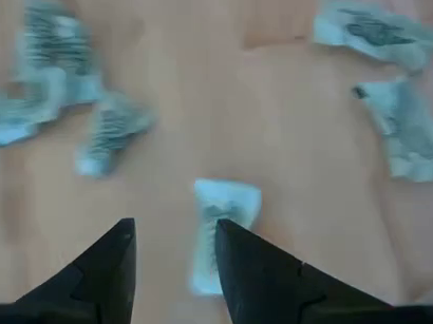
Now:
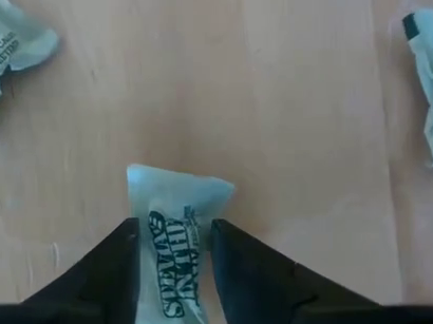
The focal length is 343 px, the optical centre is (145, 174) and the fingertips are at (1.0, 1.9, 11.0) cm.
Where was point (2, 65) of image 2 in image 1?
[127, 130]
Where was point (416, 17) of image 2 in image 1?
[364, 87]
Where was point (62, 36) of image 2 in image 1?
[157, 114]
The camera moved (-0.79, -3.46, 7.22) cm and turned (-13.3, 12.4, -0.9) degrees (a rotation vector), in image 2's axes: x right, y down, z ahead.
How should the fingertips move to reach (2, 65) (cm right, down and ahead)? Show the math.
In image 1: (127, 130)
Lens distortion: small
Without the rotation = (127, 130) rotated by (13.3, -12.4, 0.9) degrees = (48, 40)
Shift in x = 48 - 2 = 46 px
Pixels from centre = 48 - 145 = -97 px
Depth = (focal length * move right - pixels from centre * move ahead) / shift = (343 * (-0.79) - (-97) * 7.22) / 46 = (-270.97 - (-700.34)) / 46 = 429.37 / 46 = 9.3 cm
Right of the camera = (x - centre x) * depth / focal length = (2 - 145) * 9.3 / 343 = -3.9 cm
Down from the camera = (y - centre y) * depth / focal length = (65 - 174) * 9.3 / 343 = -3.0 cm
From the fingertips = (right, down, depth) - fingertips = (-3.9, -3.0, 9.3) - (1.0, 1.9, 11.0) = (-4.9, -4.9, -1.7) cm
If I closed now, would that point be between the fingertips? no
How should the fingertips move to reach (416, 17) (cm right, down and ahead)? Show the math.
In image 1: (364, 87)
Lens distortion: small
Without the rotation = (364, 87) rotated by (13.3, -12.4, 0.9) degrees = (286, 13)
Shift in x = 286 - 416 = -130 px
Pixels from centre = 286 - 145 = 141 px
Depth = (focal length * move right - pixels from centre * move ahead) / shift = (343 * (-0.79) - 141 * 7.22) / (-130) = (-270.97 - 1018.02) / (-130) = -1288.99 / (-130) = 9.9 cm
Right of the camera = (x - centre x) * depth / focal length = (416 - 145) * 9.9 / 343 = 7.8 cm
Down from the camera = (y - centre y) * depth / focal length = (17 - 174) * 9.9 / 343 = -4.5 cm
From the fingertips = (right, down, depth) - fingertips = (7.8, -4.5, 9.9) - (1.0, 1.9, 11.0) = (6.8, -6.4, -1.1) cm
If I closed now, would that point be between the fingertips? no
